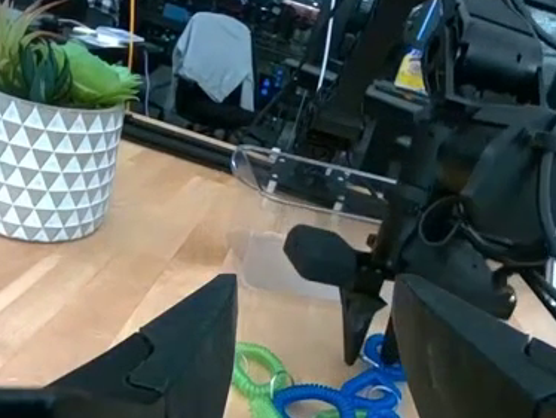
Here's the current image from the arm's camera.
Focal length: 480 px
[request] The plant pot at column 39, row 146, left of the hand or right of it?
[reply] left
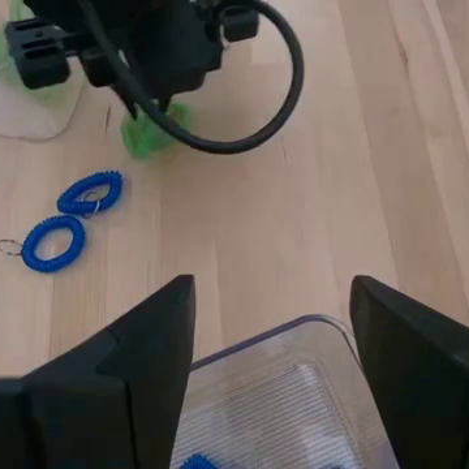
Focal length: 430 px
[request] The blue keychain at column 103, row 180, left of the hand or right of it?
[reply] left
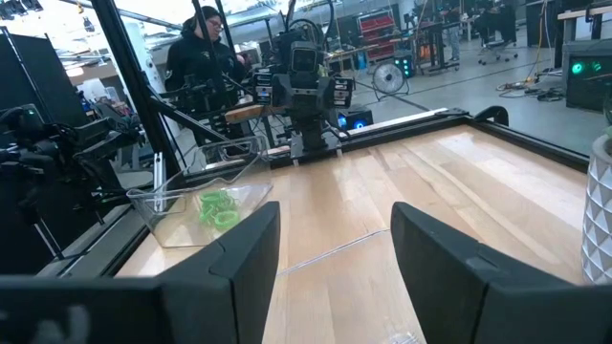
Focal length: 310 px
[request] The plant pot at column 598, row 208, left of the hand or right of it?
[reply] right
